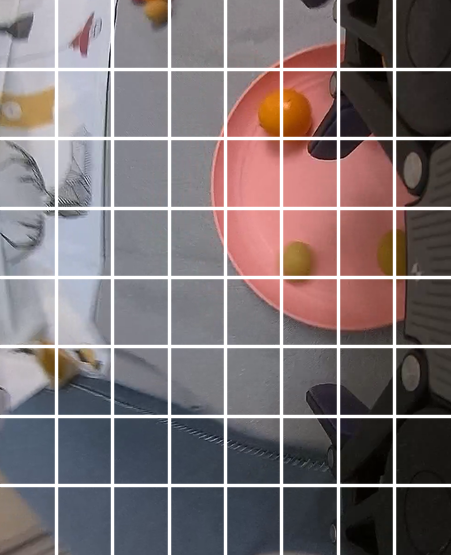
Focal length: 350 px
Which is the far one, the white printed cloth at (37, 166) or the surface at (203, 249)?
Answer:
the white printed cloth at (37, 166)
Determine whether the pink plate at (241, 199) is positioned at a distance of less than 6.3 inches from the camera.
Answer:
no
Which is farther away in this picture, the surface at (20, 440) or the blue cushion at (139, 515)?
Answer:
the surface at (20, 440)
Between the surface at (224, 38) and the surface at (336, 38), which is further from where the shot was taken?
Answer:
the surface at (224, 38)
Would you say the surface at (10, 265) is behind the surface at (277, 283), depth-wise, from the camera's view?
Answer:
yes
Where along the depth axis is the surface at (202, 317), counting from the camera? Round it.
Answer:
12 inches
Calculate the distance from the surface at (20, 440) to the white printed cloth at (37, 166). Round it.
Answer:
15 inches
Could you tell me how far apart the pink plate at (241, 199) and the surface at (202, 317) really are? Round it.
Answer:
4 inches
